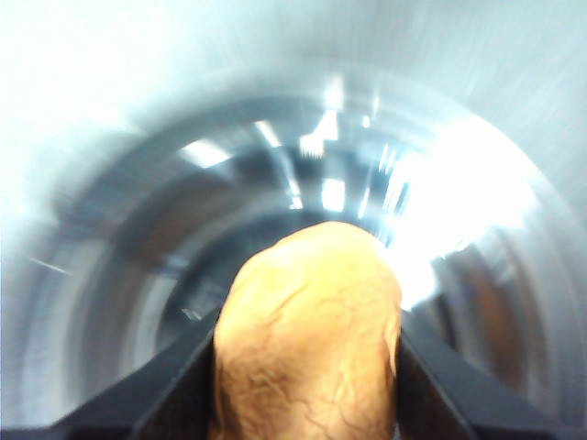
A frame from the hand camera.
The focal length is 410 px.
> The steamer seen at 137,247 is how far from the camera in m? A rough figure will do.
Somewhere near 0.22 metres.
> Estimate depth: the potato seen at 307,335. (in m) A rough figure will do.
Close to 0.09 metres.
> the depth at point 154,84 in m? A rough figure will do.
Around 0.37 metres.
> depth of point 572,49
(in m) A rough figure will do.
Estimated at 0.34 metres.
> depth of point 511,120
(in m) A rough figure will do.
It's about 0.32 metres away.
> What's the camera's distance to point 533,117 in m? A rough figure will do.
Maybe 0.32 metres.
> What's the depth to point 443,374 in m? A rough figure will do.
It's about 0.08 metres away.
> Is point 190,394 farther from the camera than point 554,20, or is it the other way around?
Point 554,20 is deeper.
